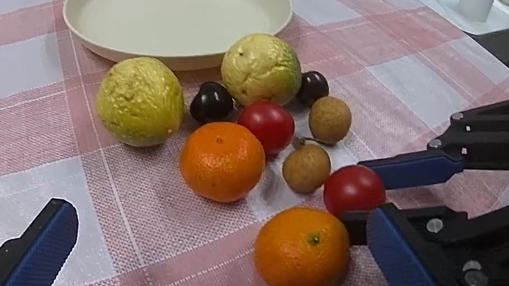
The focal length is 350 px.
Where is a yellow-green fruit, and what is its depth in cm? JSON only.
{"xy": [140, 95], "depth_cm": 16.9}
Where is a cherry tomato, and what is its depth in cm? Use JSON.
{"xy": [266, 121], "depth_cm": 18.5}
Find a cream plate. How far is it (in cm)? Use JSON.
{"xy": [178, 11], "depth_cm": 31.6}
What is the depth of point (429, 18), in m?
0.373
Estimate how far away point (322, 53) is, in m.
0.286
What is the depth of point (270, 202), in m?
0.176
